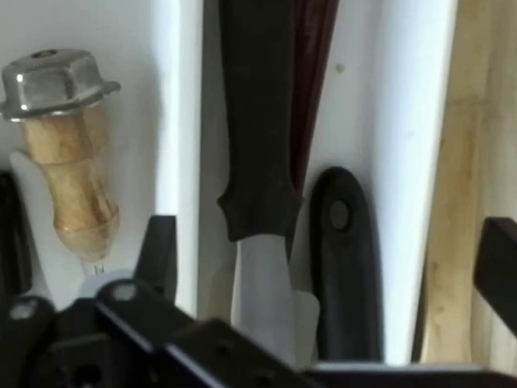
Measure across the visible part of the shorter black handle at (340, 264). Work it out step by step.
True size ≈ 3.1 cm
Edge pixels: (310, 266), (380, 263)
Apparent size = √((380 - 310)² + (266 - 263)²) = 70 px
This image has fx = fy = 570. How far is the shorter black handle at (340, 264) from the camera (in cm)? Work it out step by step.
Depth = focal length × true size / apparent size = 570 × 3.1 / 70 = 25.2 cm
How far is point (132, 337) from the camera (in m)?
0.102
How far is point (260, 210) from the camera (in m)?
0.231
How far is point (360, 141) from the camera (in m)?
0.256
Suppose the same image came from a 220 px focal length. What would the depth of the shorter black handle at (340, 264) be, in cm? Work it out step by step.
Depth = focal length × true size / apparent size = 220 × 3.1 / 70 = 9.7 cm
